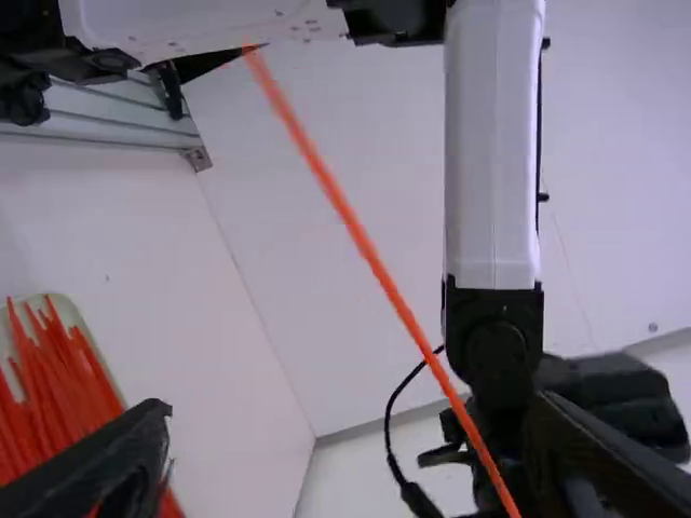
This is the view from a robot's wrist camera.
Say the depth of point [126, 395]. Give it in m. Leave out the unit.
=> 0.46
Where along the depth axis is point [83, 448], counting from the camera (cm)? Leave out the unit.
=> 7
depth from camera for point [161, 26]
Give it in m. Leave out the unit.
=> 0.28
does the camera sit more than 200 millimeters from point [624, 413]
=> Yes
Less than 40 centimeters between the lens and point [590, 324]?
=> No
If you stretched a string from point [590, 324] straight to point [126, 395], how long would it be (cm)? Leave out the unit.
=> 79
